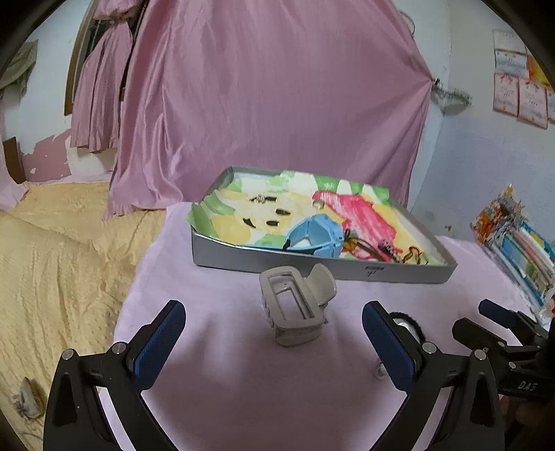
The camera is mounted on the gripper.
Q: Can you tell how far point 250,257 is from the camera?
A: about 7.4 inches
Q: Depth of point 404,90 from the viewer?
A: about 30.4 inches
Q: Guess how far point 332,416 is from the lens.
A: about 4.0 inches
Q: How far from the camera would you say point 144,331 is?
A: about 2.9 inches
Q: Of point 158,322 and point 409,111, is the latter farther from the camera? (Y/N)
A: Y
